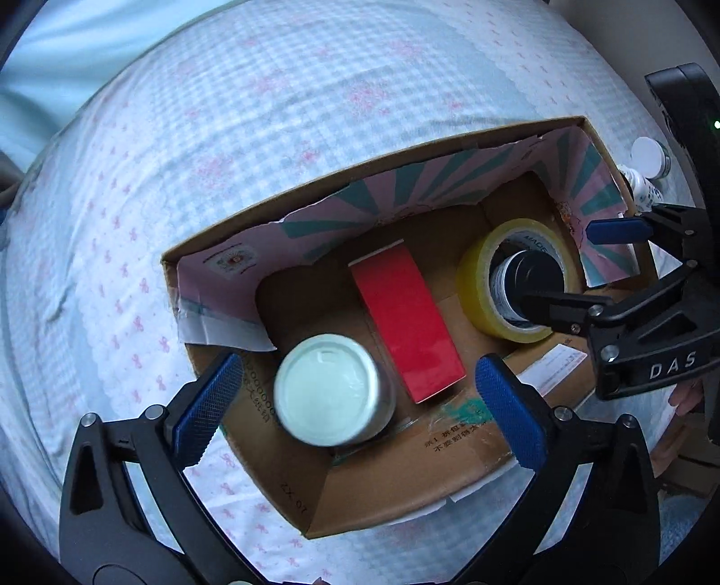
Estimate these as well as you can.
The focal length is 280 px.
Judging by the image, how wide do you think the red carton is?
A. 4.2 centimeters
B. 7.5 centimeters
=> A
Please tell me whether the black-capped bottle or the box is farther from the camera.
A. the black-capped bottle
B. the box
=> A
Need depth of the red carton from the camera.
A. 17.2 centimeters
B. 6.7 centimeters
C. 10.7 centimeters
=> A
please estimate depth for the checked bedspread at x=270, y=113
A. 23.1 centimeters
B. 43.2 centimeters
=> A
